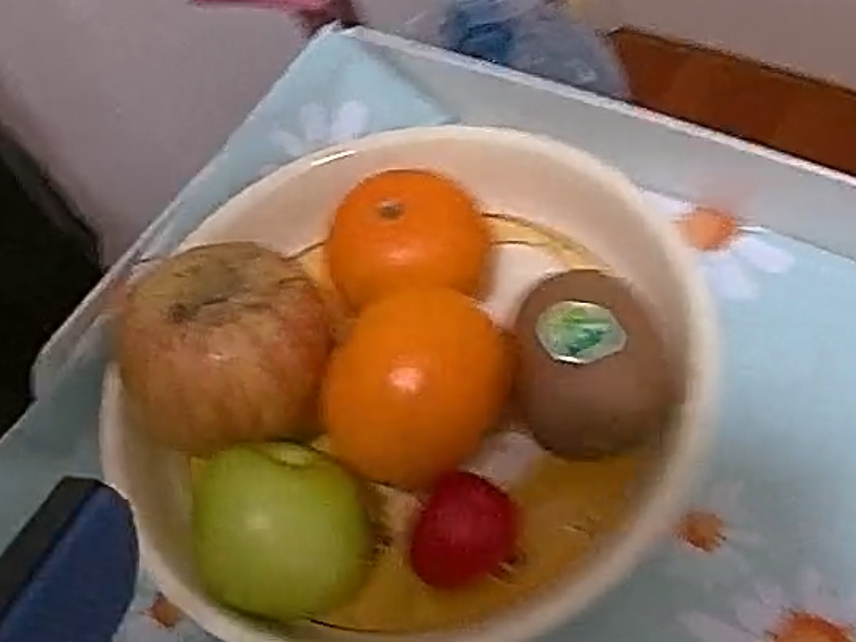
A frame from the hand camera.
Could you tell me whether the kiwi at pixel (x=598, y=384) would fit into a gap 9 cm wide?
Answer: Yes
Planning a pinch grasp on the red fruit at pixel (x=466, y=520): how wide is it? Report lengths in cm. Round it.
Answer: 3 cm
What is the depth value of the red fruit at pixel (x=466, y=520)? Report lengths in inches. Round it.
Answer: 10 in
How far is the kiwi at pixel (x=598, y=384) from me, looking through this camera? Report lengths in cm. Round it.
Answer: 27 cm
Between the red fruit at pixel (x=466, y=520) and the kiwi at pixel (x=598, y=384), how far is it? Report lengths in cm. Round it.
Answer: 5 cm
